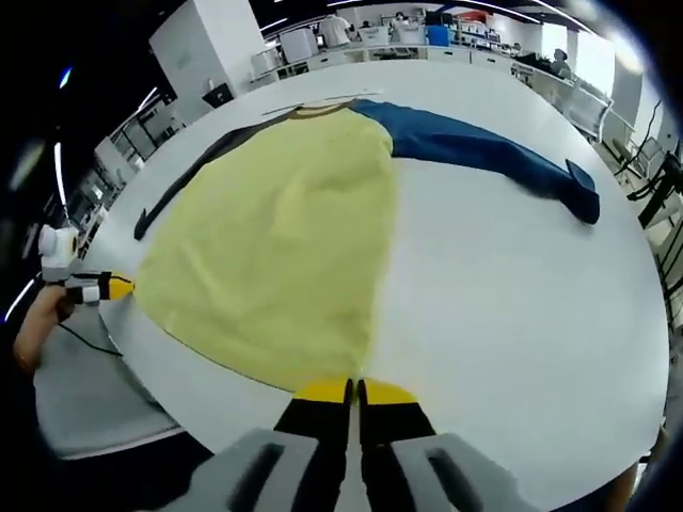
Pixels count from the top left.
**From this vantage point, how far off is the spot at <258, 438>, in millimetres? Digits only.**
52

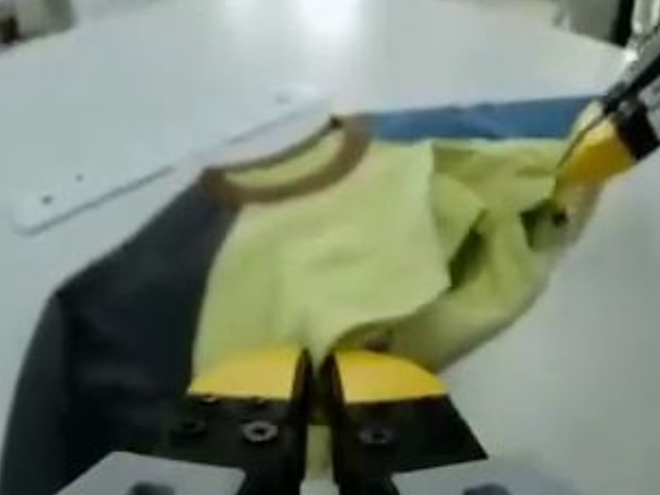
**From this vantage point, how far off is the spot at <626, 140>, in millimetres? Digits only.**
195

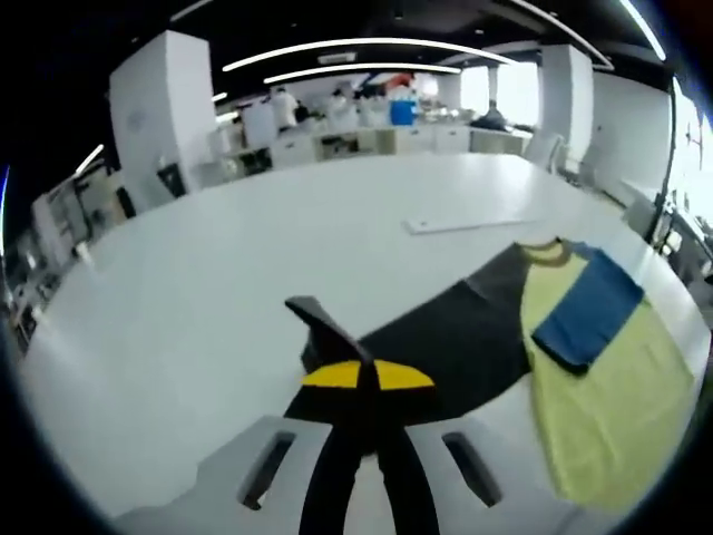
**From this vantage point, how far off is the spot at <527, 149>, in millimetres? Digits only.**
1847

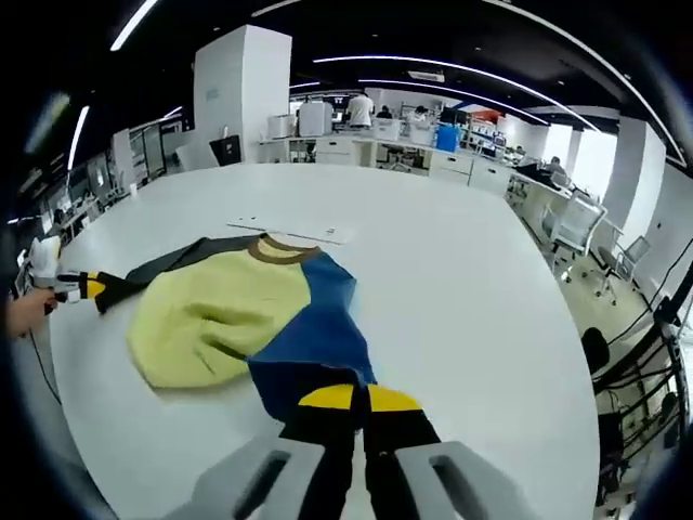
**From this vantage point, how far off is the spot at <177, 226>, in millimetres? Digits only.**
462

